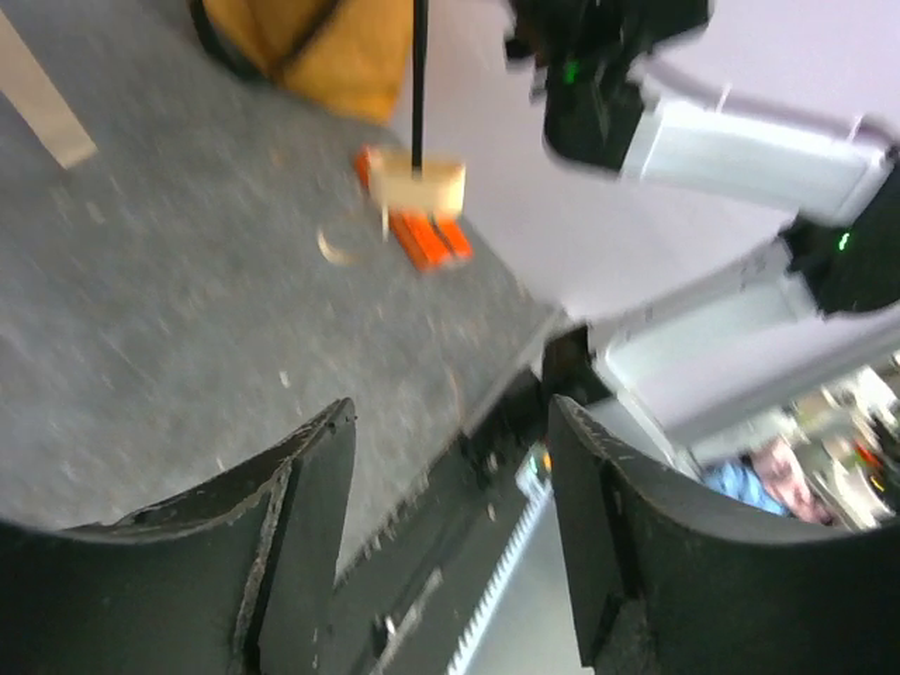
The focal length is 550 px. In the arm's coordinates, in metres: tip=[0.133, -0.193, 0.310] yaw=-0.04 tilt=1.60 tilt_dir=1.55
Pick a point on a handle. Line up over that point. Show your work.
Handle: at (422, 184)
Spot straight below the gripper: (146, 641)
Error right in the image ≈ 0.013 m
Error up in the image ≈ 0.183 m
Image right, in the arm's axes = (cos(yaw), sin(yaw)) = (cos(-0.04), sin(-0.04)) = (0.999, -0.040)
Image up, in the arm's axes = (-sin(yaw), cos(yaw)) = (0.040, 0.999)
Move = error right × image right + error up × image up = 0.013 × (0.999, -0.040) + 0.183 × (0.040, 0.999) = (0.020, 0.182) m
Target = tip + move = (0.133, -0.193) + (0.020, 0.182) = (0.153, -0.011) m
Length of the move = √(0.020² + 0.182²) = 0.183 m
Lined up to begin with (within 0.02 m)? 0.183 ≥ 0.02, so no
